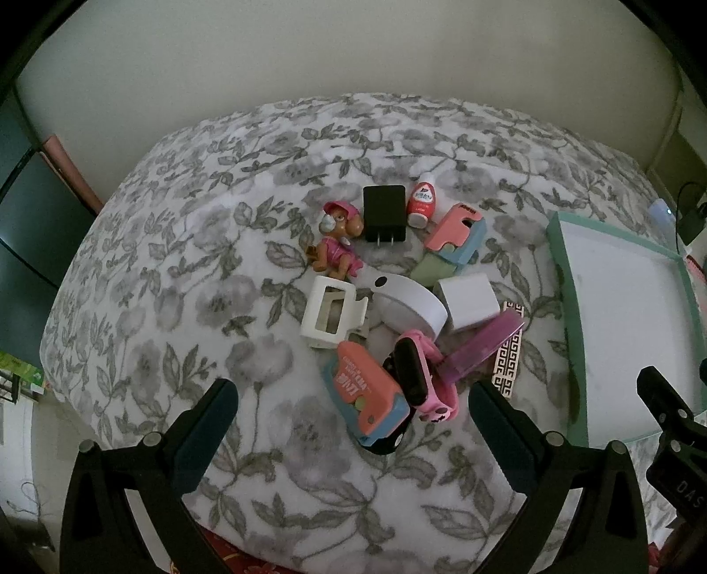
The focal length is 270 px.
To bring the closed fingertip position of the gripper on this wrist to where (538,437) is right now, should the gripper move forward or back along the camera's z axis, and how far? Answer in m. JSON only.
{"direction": "back", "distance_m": 0.068}

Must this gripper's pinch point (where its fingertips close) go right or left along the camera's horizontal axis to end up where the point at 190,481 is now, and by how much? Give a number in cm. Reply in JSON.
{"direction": "left", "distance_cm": 5.0}

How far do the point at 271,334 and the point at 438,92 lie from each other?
0.534 meters

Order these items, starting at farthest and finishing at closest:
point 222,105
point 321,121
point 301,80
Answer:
point 222,105 > point 301,80 > point 321,121

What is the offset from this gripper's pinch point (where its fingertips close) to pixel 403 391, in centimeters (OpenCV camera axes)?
(3.2, 1.9, 2.8)

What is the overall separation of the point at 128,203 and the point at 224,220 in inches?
13.56

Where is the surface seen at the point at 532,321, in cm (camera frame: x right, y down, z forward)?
(15.8, 1.6, 20.1)

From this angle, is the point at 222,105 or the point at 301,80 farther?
the point at 222,105

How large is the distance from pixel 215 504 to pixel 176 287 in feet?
0.773

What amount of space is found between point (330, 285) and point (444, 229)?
114mm

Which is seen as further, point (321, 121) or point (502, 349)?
point (321, 121)

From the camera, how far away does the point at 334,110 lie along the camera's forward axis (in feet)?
1.300

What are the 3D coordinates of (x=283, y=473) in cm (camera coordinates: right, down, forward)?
(-5.3, 13.2, 17.6)

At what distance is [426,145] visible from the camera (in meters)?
0.309

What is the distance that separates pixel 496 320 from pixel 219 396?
0.184m

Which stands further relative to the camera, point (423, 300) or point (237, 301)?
point (237, 301)

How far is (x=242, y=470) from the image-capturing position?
0.179 metres

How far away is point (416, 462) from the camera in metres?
0.169

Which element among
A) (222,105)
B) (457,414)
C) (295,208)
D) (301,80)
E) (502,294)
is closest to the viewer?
(457,414)

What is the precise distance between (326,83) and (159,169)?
40.7 cm

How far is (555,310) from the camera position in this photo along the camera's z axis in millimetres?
201

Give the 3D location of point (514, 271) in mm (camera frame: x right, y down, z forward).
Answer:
(153, -30, 223)

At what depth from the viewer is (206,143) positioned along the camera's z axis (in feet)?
1.414

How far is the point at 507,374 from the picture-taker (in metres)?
0.173

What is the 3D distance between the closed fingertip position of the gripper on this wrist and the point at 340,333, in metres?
0.070

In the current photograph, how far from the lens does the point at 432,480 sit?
161 millimetres

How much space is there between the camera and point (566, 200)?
0.824 feet
